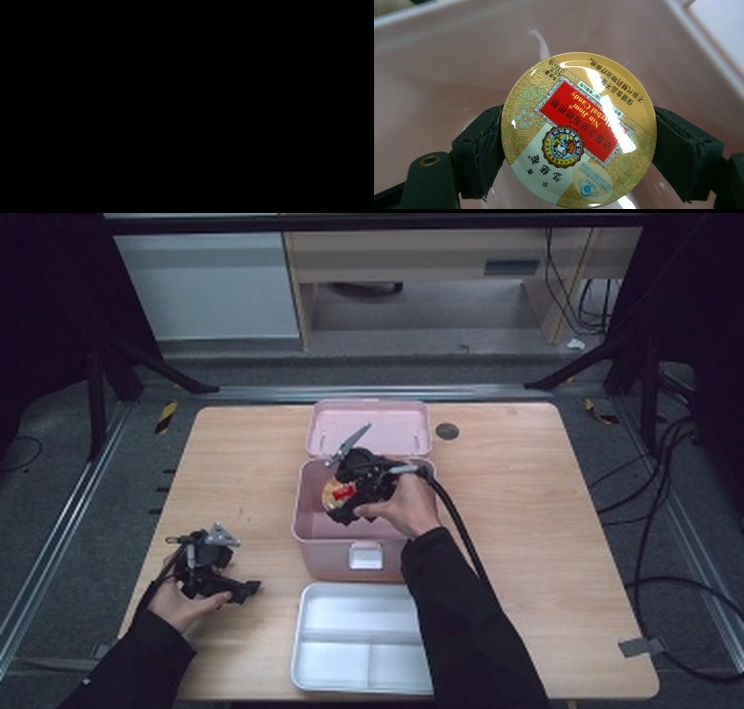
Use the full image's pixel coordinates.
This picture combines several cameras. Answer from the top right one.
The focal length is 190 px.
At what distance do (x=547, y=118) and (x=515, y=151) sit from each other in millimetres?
19

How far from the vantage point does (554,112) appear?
0.079 m

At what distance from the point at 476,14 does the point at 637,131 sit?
9.8 cm

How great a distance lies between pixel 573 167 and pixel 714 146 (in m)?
0.049

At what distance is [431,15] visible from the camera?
8.7 cm

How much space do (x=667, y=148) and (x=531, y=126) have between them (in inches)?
2.20

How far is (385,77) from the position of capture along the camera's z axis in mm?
101

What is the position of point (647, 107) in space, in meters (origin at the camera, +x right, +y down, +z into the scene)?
(0.038, 0.001, 0.080)

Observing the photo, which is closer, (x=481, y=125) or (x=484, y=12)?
(x=481, y=125)

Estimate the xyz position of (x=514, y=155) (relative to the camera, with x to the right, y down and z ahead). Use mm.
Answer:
(-18, 21, 77)

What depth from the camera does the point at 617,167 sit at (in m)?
0.077

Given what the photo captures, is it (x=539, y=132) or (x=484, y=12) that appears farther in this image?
(x=484, y=12)

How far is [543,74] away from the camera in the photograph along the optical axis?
0.263ft

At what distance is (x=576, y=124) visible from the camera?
78 millimetres

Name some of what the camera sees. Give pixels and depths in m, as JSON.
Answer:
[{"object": "round herbal candy tin", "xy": [579, 131], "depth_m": 0.078}]

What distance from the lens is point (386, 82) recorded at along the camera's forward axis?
10.4 centimetres

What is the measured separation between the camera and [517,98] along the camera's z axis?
7.9 centimetres

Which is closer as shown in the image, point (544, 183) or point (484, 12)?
point (544, 183)
